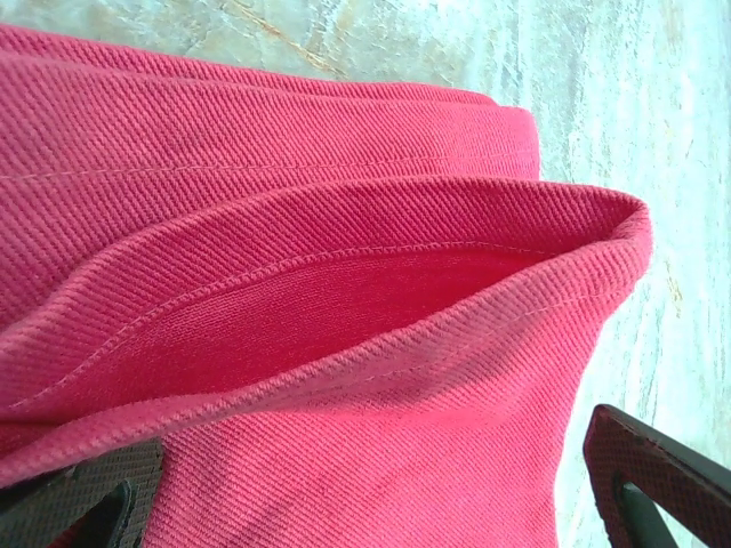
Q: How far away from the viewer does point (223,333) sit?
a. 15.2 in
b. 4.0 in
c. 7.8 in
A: b. 4.0 in
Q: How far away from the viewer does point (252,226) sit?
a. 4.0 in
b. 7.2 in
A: a. 4.0 in
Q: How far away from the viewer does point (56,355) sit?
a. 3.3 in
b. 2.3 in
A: a. 3.3 in
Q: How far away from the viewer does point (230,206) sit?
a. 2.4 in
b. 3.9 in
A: b. 3.9 in
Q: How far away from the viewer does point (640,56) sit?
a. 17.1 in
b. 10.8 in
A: b. 10.8 in
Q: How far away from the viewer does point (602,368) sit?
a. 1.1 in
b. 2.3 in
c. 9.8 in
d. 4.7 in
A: c. 9.8 in
